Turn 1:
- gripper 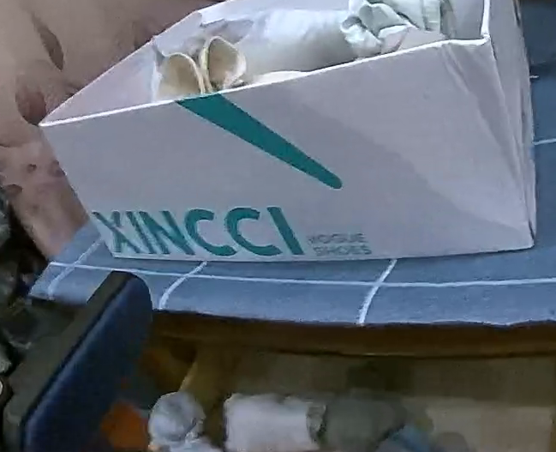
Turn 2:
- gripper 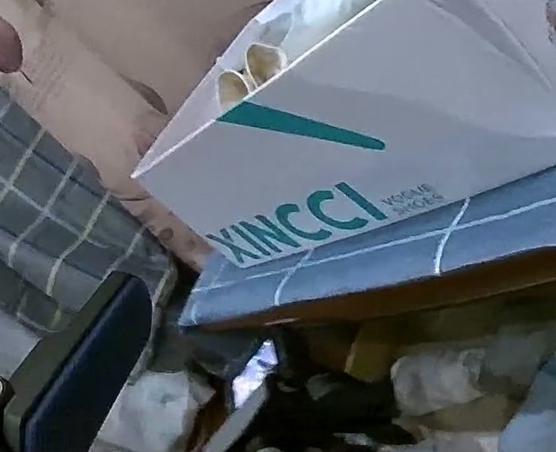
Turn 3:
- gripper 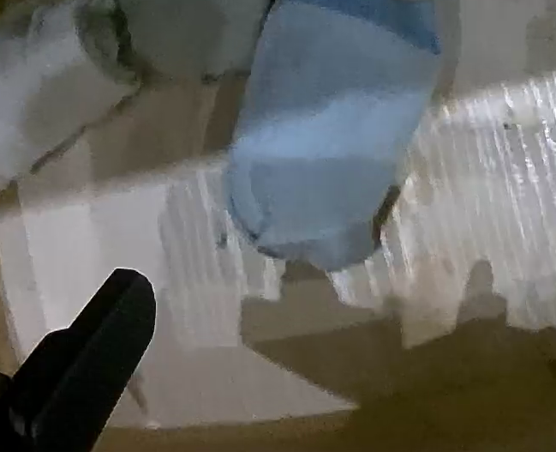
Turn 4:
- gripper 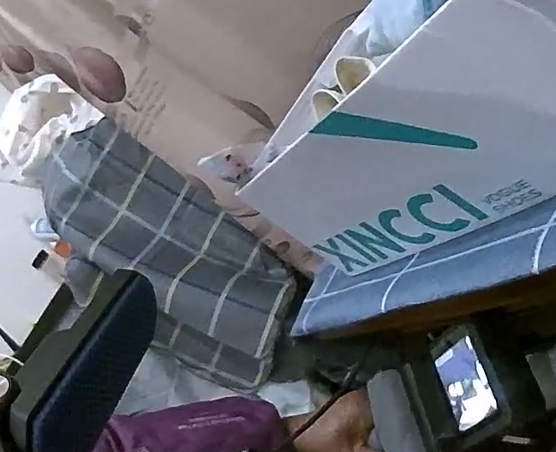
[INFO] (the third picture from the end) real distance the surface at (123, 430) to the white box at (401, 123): 118.8cm
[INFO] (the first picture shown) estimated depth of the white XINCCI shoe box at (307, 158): 24.9cm
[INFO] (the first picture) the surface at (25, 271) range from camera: 104.0cm
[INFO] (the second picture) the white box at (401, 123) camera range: 23.3cm
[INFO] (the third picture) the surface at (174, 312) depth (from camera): 21.9cm
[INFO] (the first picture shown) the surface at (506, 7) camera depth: 26.4cm
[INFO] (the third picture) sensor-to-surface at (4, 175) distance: 21.4cm
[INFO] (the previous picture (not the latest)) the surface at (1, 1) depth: 23.6cm
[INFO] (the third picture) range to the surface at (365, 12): 14.4cm
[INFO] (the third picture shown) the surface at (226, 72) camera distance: 18.9cm
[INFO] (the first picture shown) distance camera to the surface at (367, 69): 20.7cm
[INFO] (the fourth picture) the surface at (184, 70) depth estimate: 81.6cm
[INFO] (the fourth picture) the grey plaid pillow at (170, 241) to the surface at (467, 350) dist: 98.0cm
